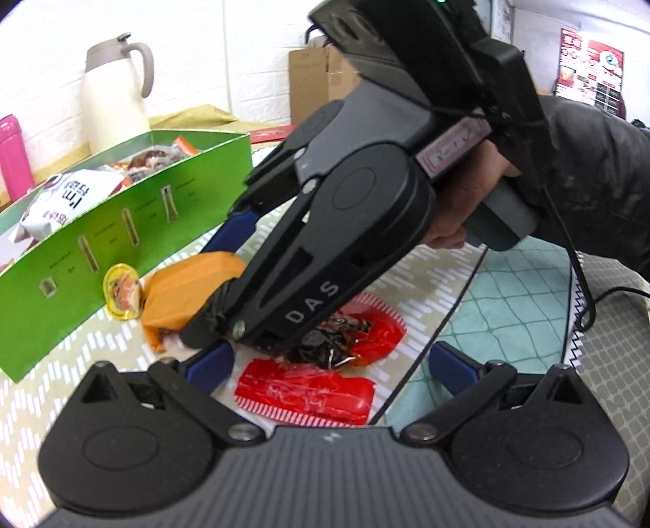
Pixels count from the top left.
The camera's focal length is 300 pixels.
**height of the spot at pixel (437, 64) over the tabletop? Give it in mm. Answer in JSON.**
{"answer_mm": 134}

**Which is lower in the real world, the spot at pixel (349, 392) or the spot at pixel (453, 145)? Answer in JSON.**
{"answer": "spot at pixel (349, 392)"}

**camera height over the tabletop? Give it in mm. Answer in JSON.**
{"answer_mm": 132}

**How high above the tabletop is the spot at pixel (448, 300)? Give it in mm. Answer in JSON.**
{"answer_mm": 0}

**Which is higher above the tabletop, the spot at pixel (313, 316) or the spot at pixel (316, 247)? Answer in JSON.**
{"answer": "spot at pixel (316, 247)"}

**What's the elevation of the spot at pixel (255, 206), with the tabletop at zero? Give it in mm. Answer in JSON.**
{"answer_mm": 49}

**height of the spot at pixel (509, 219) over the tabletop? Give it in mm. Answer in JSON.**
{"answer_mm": 58}

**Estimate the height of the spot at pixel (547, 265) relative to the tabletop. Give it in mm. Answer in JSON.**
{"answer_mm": 0}

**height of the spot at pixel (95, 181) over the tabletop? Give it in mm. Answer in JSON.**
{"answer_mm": 75}

